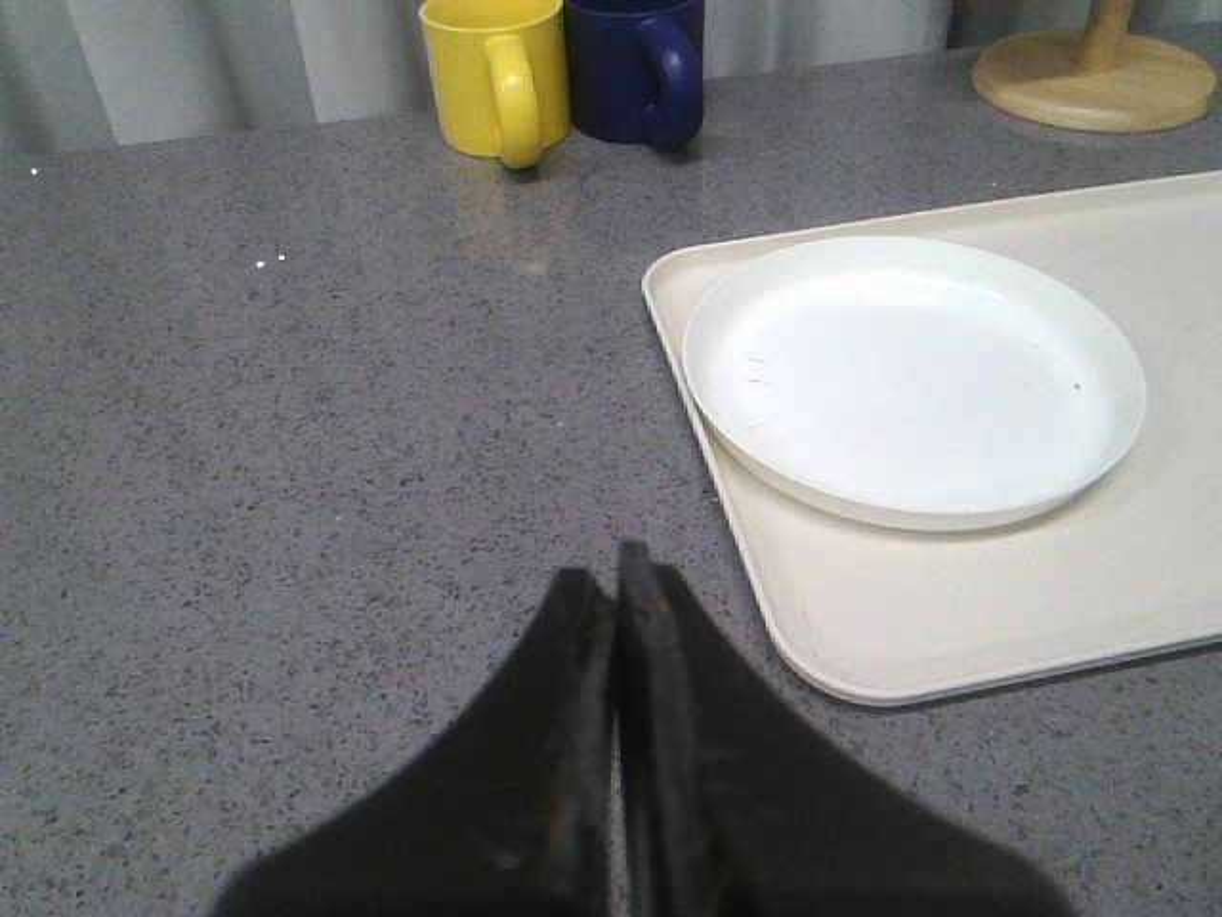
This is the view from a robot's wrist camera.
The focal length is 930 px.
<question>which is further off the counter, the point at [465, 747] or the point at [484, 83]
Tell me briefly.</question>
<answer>The point at [465, 747] is higher.</answer>
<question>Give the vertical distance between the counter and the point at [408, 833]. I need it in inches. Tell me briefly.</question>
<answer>Its height is 8.0 in.</answer>
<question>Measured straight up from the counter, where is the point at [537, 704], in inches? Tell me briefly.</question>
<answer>Its height is 7.5 in.</answer>
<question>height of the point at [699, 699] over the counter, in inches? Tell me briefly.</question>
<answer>Its height is 7.5 in.</answer>
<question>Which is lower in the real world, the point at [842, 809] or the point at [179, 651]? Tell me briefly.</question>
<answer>The point at [179, 651] is lower.</answer>
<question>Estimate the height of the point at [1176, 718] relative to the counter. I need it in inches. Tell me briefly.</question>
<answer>It's 0.0 in up.</answer>
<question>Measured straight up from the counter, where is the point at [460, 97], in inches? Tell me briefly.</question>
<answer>Its height is 1.5 in.</answer>
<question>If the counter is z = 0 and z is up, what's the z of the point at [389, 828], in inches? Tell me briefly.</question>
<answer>Its height is 8.0 in.</answer>
